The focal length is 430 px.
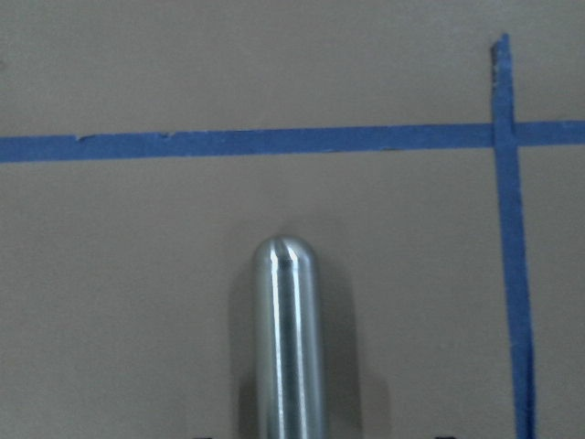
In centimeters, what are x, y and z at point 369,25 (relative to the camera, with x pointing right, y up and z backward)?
(3.0, 7.8, -16.8)

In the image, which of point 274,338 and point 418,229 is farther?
point 418,229

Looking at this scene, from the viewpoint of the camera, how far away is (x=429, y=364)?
16.5 centimetres

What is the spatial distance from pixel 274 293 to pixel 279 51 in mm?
93

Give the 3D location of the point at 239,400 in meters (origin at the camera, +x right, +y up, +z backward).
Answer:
(-0.020, -0.067, -0.160)

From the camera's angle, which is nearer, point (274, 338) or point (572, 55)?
point (274, 338)

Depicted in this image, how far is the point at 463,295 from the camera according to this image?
0.17 meters

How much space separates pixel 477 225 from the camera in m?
0.17

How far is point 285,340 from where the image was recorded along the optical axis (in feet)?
0.47

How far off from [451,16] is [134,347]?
179 millimetres

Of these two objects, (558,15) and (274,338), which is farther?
(558,15)

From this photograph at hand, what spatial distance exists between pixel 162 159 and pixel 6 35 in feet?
0.25

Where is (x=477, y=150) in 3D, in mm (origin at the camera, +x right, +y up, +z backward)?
(74, 28, -169)

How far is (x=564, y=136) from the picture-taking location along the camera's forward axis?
0.17m

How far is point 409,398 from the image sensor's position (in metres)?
0.16

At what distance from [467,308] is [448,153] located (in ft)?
0.20

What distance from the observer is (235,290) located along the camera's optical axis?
16.2cm

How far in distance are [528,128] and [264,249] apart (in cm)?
11.7

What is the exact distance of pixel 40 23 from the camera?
160 millimetres

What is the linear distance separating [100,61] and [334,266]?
0.389ft

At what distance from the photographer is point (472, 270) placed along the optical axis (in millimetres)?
167
